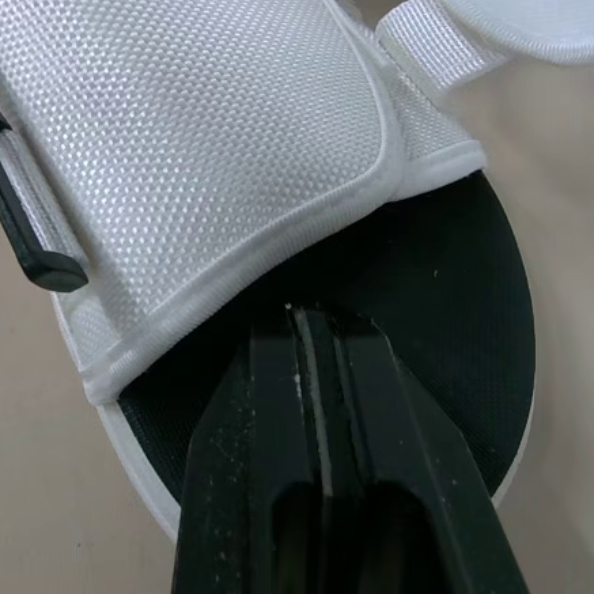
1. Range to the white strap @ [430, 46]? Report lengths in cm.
11.6
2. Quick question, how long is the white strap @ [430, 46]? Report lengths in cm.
2.4
